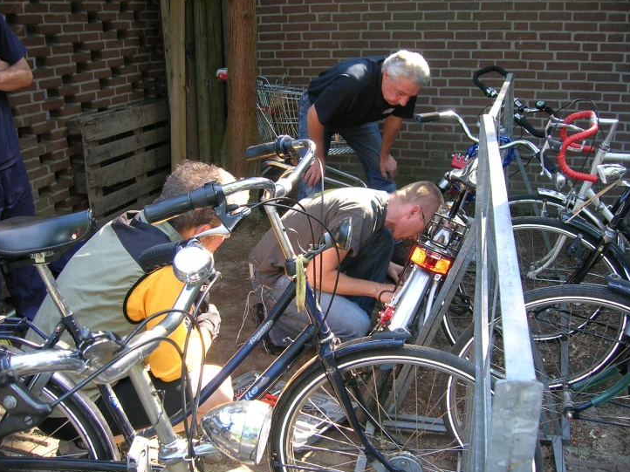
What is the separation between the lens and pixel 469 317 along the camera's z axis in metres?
3.89

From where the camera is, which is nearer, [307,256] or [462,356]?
[307,256]

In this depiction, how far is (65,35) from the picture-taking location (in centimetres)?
484

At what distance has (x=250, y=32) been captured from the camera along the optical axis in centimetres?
506

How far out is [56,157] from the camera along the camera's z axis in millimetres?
4858

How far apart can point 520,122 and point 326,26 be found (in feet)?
7.87

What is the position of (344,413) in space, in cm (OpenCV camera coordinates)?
(12, 70, 252)

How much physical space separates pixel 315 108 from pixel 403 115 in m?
0.82

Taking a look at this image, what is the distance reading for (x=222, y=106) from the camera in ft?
19.2

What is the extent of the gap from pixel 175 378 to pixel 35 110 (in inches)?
120

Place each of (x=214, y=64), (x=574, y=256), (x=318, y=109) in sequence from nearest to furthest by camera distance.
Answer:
1. (x=574, y=256)
2. (x=318, y=109)
3. (x=214, y=64)

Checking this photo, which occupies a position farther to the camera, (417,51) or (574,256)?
(417,51)

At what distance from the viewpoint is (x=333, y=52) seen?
19.9 feet

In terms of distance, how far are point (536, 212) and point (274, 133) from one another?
2.47 metres

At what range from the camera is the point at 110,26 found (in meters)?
5.39

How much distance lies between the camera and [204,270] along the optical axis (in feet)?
5.49

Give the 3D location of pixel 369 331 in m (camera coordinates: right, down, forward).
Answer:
(0.30, 0.54, 3.57)

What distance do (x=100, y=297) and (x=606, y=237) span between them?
2555mm

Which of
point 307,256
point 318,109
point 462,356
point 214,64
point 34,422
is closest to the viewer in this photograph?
point 34,422

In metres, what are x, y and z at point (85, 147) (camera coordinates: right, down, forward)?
(-1.80, -0.70, 5.00)

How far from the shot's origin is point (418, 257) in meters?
2.88

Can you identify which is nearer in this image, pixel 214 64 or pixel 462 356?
pixel 462 356

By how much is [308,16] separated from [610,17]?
2.64 m
